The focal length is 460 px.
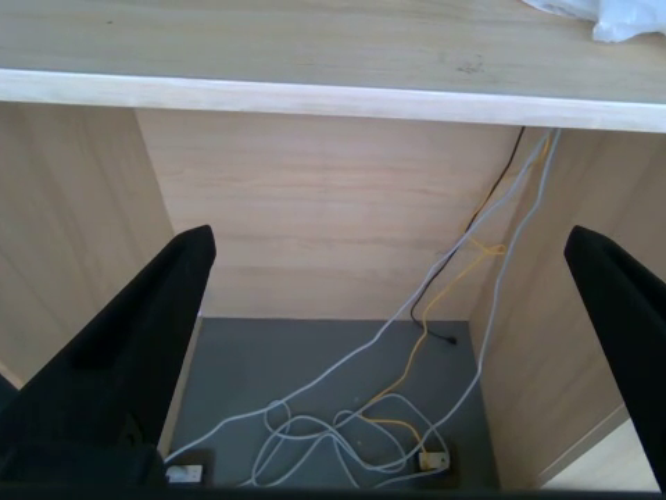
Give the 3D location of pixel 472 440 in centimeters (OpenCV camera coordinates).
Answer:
(33.5, 45.7, 107.5)

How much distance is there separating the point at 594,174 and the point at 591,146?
0.149ft

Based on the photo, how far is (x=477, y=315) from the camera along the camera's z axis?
3.882ft

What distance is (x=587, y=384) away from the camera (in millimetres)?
699

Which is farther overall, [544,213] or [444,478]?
[444,478]

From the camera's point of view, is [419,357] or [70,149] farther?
[419,357]

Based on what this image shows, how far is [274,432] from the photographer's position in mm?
1091

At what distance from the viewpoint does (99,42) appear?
27.8 centimetres

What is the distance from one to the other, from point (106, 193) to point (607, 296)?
76.7 cm

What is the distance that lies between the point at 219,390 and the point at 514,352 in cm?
70.9

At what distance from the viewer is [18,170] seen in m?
0.55

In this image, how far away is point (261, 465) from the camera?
3.442ft

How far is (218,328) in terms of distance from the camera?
1270 millimetres

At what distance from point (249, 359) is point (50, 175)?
728mm

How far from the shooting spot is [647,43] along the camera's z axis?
307mm

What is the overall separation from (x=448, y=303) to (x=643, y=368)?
115.5 cm

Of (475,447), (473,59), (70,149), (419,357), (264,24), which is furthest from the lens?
(419,357)

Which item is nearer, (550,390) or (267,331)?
(550,390)

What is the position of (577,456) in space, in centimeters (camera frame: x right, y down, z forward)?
(40.0, 33.6, 72.1)

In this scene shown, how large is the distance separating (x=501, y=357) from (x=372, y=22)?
2.935ft

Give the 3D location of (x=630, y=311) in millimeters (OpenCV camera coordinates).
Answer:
(67, 14, 99)

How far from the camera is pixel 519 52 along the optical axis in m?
0.29

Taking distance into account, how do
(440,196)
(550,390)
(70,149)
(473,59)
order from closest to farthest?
(473,59), (70,149), (550,390), (440,196)
